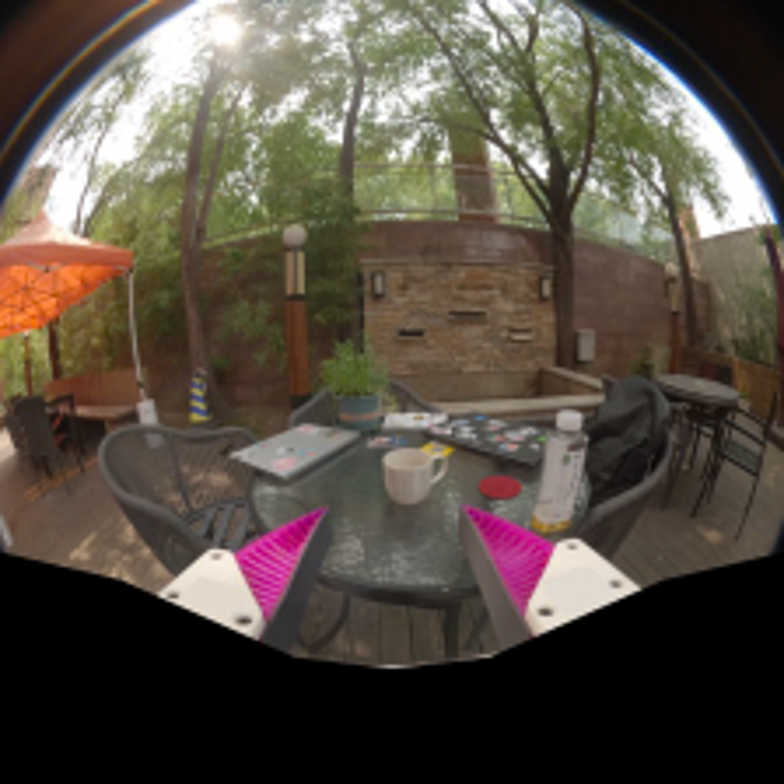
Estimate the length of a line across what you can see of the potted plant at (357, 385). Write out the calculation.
Physical span ≈ 17.4 cm
Edges: (327, 385), (383, 385)
Span in the image = 383 - 327 = 56 px
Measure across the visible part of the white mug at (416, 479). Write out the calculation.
Physical span ≈ 9.9 cm
Edges: (416, 449), (416, 502)
Span in the image = 502 - 449 = 53 px
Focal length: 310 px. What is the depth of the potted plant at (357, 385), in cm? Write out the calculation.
Depth = focal length · physical span / span in the image = 310 · 17.4 / 56 = 96.3 cm
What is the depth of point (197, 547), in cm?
45.9
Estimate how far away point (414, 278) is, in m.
3.427
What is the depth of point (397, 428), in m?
0.952
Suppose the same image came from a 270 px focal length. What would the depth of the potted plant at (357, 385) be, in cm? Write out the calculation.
Depth = focal length · physical span / span in the image = 270 · 17.4 / 56 = 83.9 cm
